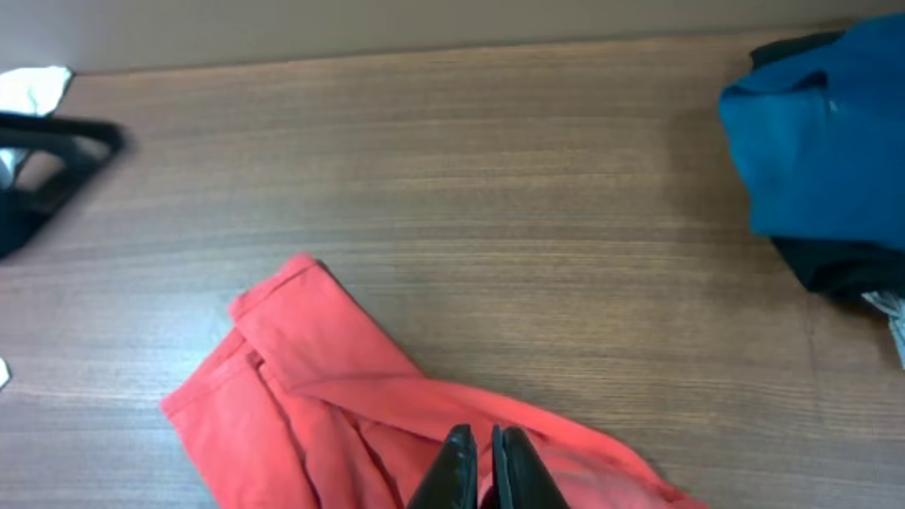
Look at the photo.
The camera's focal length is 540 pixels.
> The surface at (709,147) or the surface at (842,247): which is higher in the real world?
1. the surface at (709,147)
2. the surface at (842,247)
2
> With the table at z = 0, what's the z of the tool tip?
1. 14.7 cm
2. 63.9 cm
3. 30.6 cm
3
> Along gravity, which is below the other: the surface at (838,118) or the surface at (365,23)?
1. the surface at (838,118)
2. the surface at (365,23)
2
